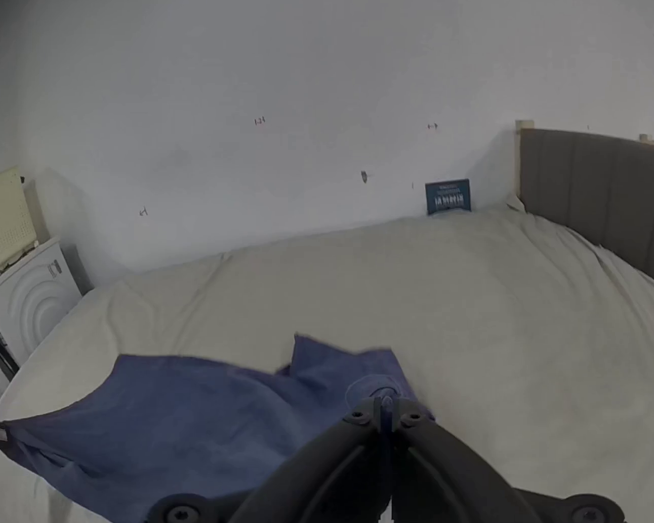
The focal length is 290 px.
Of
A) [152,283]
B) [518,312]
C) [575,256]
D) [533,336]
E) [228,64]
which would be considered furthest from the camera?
[152,283]

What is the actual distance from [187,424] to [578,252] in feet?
2.81

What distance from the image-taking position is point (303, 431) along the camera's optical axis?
0.32 metres

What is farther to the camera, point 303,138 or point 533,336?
point 303,138

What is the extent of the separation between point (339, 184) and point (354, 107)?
28.8cm

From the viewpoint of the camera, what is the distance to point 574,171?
53.4 cm

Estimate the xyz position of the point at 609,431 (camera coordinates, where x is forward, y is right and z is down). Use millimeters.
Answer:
(179, 322, 202)

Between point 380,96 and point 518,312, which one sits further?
point 380,96

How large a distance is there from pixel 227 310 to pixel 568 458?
0.71 m

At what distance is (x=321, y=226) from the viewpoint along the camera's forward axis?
3.663 feet

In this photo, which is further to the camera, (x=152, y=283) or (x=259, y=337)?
(x=152, y=283)

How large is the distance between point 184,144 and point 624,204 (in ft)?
4.60

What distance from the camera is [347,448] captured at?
7.3 cm

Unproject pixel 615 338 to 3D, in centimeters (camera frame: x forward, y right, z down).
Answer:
(27.3, 43.8, 11.5)

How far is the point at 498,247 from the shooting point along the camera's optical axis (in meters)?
0.63

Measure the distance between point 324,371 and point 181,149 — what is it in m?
1.06

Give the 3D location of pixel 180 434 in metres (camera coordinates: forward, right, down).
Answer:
(0.364, -0.242, 0.258)

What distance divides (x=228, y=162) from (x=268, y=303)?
655 mm

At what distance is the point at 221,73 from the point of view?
904 mm

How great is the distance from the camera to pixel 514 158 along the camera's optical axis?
36.05 inches

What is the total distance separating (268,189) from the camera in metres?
1.08

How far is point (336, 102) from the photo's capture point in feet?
3.04

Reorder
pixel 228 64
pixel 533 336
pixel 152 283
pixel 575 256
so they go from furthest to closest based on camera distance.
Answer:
pixel 152 283 > pixel 228 64 > pixel 575 256 > pixel 533 336
